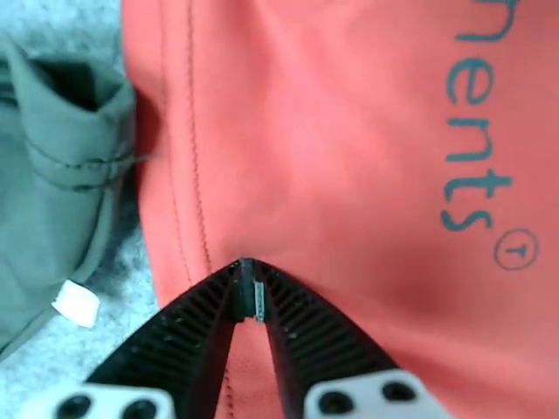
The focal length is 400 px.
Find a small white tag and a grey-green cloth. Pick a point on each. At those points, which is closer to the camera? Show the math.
Small white tag: pixel (77, 303), depth ≈ 11.7 cm
Grey-green cloth: pixel (62, 167), depth ≈ 8.2 cm
Depths: 8.2 < 11.7
Closer: grey-green cloth
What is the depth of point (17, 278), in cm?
11.2
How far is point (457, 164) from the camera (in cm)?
11.0
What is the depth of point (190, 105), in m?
0.103
